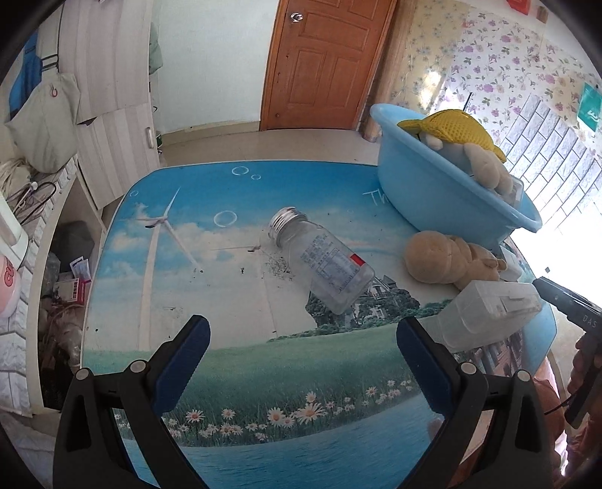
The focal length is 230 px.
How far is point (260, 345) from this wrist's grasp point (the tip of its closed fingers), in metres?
0.034

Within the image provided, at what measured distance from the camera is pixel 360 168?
29.7 cm

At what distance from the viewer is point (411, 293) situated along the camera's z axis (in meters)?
0.178

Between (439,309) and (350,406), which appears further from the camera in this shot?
(439,309)

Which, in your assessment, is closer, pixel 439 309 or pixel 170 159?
pixel 439 309

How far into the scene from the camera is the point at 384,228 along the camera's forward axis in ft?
0.739

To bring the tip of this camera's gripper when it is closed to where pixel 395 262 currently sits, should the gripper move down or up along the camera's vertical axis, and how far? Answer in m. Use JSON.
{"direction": "up", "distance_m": 0.025}

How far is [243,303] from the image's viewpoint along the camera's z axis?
150 mm

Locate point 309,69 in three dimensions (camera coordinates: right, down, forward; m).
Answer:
(0.049, -1.256, 1.225)

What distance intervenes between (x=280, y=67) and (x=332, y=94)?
0.485 meters

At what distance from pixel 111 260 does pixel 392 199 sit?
284 mm

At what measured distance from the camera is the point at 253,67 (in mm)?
1084

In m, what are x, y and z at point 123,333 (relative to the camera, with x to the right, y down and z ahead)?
(-0.121, 0.056, 0.115)

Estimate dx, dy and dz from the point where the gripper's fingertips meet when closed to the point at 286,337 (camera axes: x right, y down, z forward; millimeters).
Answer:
(-10, 20, 9)

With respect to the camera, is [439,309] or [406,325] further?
[439,309]

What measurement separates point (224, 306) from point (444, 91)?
5.732 feet

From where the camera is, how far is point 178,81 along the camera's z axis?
941 millimetres

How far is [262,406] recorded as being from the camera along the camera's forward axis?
0.109m

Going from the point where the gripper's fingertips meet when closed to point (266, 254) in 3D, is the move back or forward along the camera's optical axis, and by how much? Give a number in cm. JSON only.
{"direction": "forward", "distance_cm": 4.8}

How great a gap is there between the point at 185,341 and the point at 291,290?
9.1cm

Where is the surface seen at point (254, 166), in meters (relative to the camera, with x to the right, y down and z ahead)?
(-0.056, -0.102, 0.258)

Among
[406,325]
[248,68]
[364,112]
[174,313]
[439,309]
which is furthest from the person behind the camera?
[364,112]

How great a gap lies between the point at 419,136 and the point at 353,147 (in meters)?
1.601

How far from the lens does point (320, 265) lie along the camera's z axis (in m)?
0.146

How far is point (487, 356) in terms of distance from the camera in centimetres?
14.6

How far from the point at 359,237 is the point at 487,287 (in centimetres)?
12.3

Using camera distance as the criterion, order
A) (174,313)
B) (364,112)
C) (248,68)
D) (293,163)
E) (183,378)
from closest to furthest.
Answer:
(183,378), (174,313), (293,163), (248,68), (364,112)
